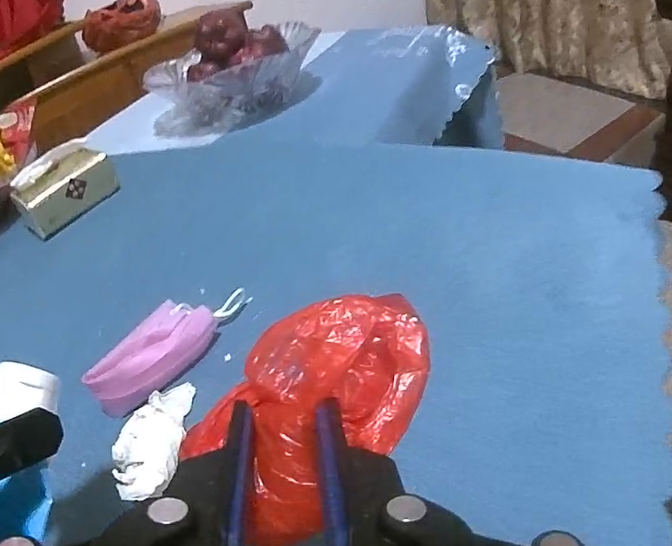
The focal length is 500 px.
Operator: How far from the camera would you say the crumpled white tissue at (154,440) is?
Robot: Around 24 cm
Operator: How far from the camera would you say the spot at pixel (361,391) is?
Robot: Around 13 cm
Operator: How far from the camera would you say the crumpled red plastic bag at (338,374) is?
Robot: Around 14 cm
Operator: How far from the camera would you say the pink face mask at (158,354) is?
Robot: Around 28 cm
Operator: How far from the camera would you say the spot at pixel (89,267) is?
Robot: Around 44 cm
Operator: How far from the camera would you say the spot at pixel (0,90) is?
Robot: Around 114 cm
